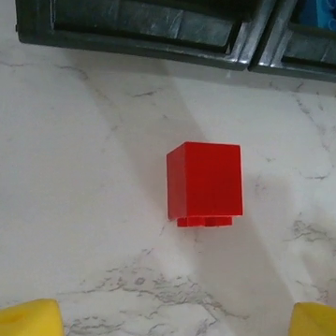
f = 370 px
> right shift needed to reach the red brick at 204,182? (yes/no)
yes
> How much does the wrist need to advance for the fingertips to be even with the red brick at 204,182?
~0.101m
